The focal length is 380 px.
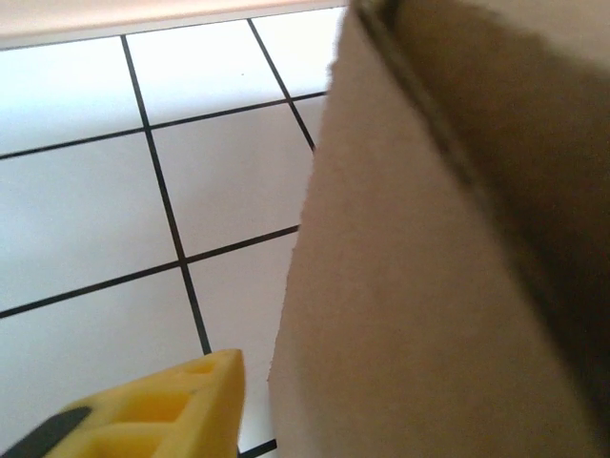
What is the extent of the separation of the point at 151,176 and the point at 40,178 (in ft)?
0.205

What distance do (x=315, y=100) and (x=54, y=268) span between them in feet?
0.646

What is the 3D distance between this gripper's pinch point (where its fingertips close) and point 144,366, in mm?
118

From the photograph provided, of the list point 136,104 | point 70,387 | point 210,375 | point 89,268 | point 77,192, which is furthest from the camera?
point 136,104

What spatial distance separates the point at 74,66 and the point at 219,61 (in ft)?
0.332

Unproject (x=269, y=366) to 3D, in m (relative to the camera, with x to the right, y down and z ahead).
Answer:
(-0.017, 0.066, 0.184)

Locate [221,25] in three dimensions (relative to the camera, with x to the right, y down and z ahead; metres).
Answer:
(-0.066, -0.167, 0.304)

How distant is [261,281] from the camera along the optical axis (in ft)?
0.671

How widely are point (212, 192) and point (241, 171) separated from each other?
0.024m

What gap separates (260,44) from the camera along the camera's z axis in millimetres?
298

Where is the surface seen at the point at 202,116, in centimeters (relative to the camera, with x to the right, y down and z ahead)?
(-6.8, -7.8, 25.6)

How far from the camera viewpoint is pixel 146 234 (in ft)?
0.690

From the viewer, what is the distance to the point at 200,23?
0.303 m

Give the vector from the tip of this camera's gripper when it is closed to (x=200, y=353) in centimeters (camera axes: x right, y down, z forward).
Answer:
(-5.2, 2.6, 9.0)

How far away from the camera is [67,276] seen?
0.637 feet

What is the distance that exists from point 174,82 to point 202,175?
85 mm

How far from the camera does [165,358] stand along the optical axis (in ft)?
0.593

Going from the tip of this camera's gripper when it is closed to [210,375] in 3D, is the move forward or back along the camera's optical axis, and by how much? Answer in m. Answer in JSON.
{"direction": "back", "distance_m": 0.017}

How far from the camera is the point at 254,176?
237 mm

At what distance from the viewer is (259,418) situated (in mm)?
173

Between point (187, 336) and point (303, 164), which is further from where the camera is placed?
point (303, 164)

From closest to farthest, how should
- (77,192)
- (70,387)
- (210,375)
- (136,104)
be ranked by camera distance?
(210,375) → (70,387) → (77,192) → (136,104)

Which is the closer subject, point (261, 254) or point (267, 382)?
point (267, 382)

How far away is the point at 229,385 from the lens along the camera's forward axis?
0.260 ft

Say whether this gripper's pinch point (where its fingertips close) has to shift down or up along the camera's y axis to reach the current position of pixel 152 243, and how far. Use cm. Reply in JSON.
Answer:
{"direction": "up", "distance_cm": 2.7}

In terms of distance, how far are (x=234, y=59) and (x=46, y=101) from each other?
0.132 meters
